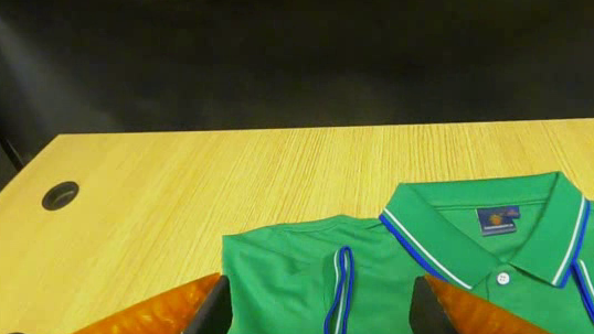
Any idea how far the surface at x=219, y=306 is from the surface at x=87, y=333 (cm)? Don't use digits.
five centimetres
Is it the surface at x=470, y=304 or the surface at x=87, y=333 that's closer to the camera?
the surface at x=87, y=333
I'd like the distance from the camera to the surface at x=156, y=232. Report lengths in cm. Don't use digits.
thirty-four centimetres
